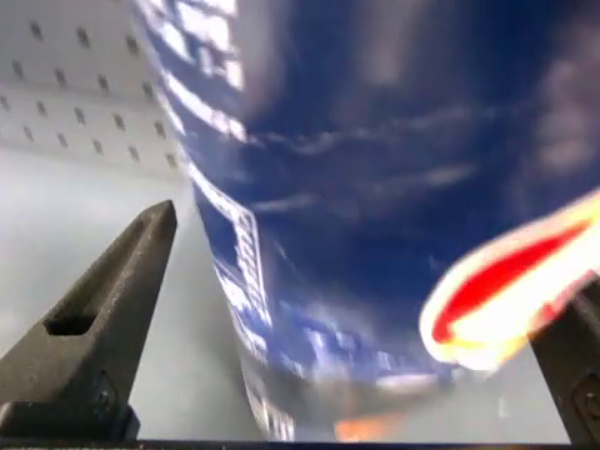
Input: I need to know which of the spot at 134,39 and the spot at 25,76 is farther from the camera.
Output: spot at 25,76
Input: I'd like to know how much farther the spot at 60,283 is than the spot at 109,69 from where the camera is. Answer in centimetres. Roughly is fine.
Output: 4
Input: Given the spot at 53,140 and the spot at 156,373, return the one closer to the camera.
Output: spot at 156,373
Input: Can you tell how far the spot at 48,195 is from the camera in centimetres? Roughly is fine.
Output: 28
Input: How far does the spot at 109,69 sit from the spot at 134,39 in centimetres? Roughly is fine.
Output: 3
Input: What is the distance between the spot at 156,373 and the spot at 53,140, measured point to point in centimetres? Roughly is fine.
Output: 17
